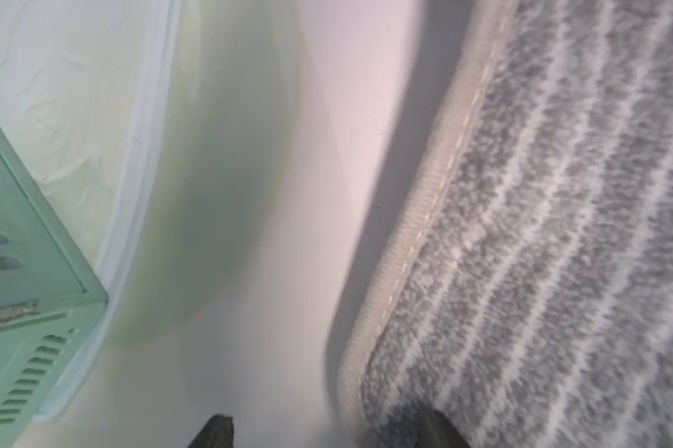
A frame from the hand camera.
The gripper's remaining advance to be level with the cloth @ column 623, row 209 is 0.7 cm.
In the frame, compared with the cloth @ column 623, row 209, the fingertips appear lower.
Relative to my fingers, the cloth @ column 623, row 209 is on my right.
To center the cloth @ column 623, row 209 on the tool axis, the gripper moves 6.5 cm right and 5.3 cm up.
